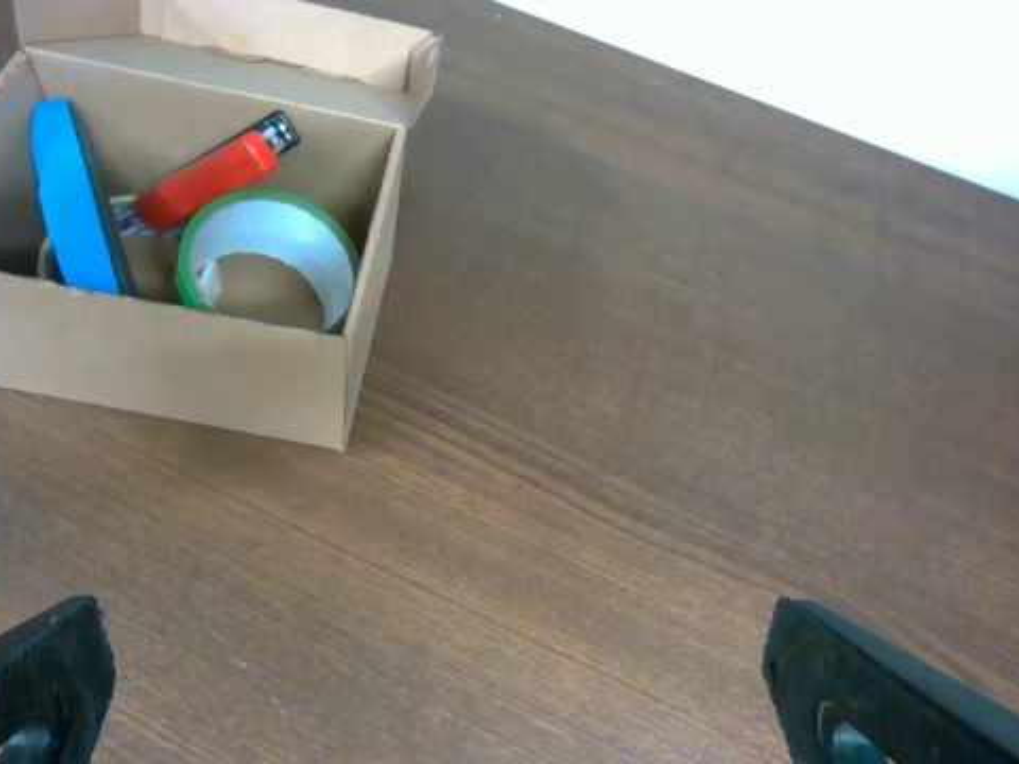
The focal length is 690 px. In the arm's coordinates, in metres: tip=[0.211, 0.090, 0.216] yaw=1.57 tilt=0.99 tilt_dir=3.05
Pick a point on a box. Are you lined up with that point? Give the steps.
Box: pixel (175, 66)
Where the gripper would land if lowered straight down: (364, 748)
Error right in the picture ≈ -0.125 m
Error up in the picture ≈ 0.307 m
Picture right, in the arm's axes = (cos(yaw), sin(yaw)) = (cos(1.57), sin(1.57)) = (0.001, 1.000)
Picture up, in the arm's axes = (-sin(yaw), cos(yaw)) = (-1.000, 0.001)
Move = error right × picture right + error up × picture up = -0.125 × (0.001, 1.000) + 0.307 × (-1.000, 0.001) = (-0.307, -0.125) m
New position = tip + move = (0.211, 0.090) + (-0.307, -0.125) = (-0.096, -0.035) m
Length of the move = √((-0.307)² + (-0.125)²) = 0.331 m
Lined up (within 0.02 m)? 0.331 ≥ 0.02, so no
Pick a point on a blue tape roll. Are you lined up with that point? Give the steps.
Blue tape roll: pixel (79, 219)
Where the gripper would land if lowered straight down: (364, 748)
Error right in the picture ≈ -0.147 m
Error up in the picture ≈ 0.204 m
Picture right, in the arm's axes = (cos(yaw), sin(yaw)) = (cos(1.57), sin(1.57)) = (0.001, 1.000)
Picture up, in the arm's axes = (-sin(yaw), cos(yaw)) = (-1.000, 0.001)
Move = error right × picture right + error up × picture up = -0.147 × (0.001, 1.000) + 0.204 × (-1.000, 0.001) = (-0.204, -0.147) m
New position = tip + move = (0.211, 0.090) + (-0.204, -0.147) = (0.007, -0.057) m
Length of the move = √((-0.204)² + (-0.147)²) = 0.251 m
Lined up (within 0.02 m)? 0.251 ≥ 0.02, so no
